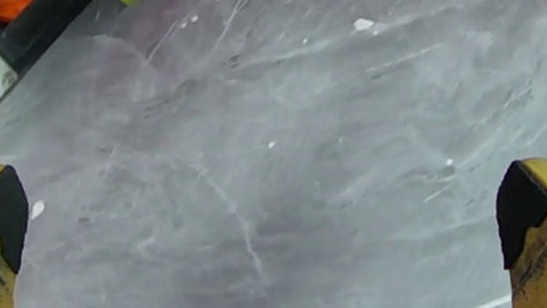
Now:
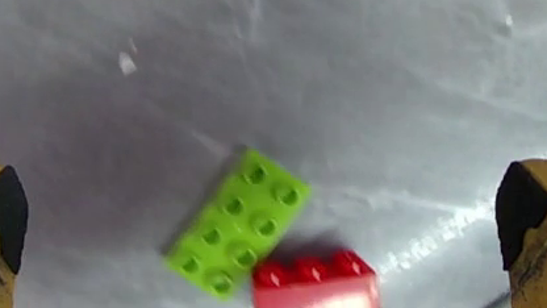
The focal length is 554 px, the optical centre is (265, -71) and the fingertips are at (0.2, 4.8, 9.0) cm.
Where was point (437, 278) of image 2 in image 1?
out of view
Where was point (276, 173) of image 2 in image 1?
out of view
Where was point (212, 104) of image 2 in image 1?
out of view
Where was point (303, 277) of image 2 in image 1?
out of view
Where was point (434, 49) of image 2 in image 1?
[402, 214]
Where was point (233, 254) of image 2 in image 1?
out of view
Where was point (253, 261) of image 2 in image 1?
out of view
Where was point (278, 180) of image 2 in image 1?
out of view
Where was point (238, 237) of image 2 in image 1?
out of view
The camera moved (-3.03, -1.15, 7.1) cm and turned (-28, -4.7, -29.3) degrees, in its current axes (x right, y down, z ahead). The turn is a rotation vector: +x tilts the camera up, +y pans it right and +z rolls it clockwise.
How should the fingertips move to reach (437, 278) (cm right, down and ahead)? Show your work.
Match in image 1: out of view, so can't triangulate
Depth ≈ 20.3 cm
Right of the camera ≈ 7.9 cm
Down from the camera ≈ 15.9 cm
Offset = (right, down, depth) - fingertips = (7.9, 15.9, 20.3) - (0.2, 4.8, 9.0) = (7.7, 11.1, 11.3) cm
Between the fingers? no
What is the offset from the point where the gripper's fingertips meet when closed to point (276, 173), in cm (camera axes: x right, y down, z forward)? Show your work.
Match in image 1: out of view, so can't triangulate
Depth ≈ 20.8 cm
Right of the camera ≈ 0.5 cm
Down from the camera ≈ 9.9 cm
Offset = (right, down, depth) - fingertips = (0.5, 9.9, 20.8) - (0.2, 4.8, 9.0) = (0.3, 5.1, 11.8) cm
Between the fingers? no
